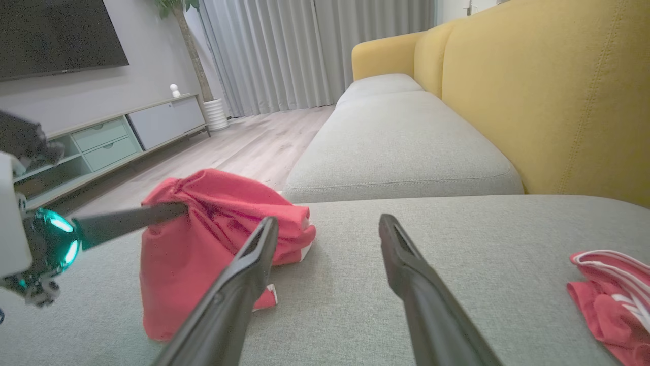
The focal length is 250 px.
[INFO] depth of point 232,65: 11.5 feet
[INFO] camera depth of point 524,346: 0.6 feet
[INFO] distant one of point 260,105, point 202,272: point 260,105
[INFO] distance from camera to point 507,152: 2.0 feet
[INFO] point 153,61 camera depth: 8.4 feet
